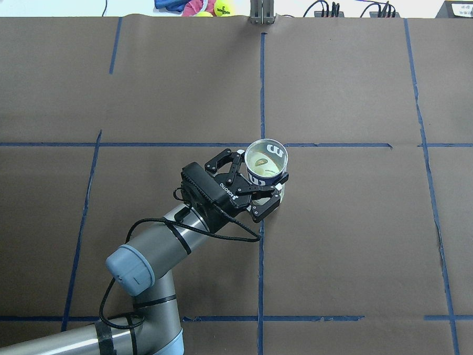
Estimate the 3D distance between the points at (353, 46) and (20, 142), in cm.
89.1
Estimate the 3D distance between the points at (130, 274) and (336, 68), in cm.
73.7
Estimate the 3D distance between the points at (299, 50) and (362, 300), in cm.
66.5
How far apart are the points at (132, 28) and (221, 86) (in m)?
0.31
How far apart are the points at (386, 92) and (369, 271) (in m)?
0.47
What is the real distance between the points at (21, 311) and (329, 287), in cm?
64.0
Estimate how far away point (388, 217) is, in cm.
83.3
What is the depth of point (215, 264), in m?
0.79
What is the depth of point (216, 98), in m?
0.94
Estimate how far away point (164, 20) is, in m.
1.03
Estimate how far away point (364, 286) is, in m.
0.78
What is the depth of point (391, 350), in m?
0.74
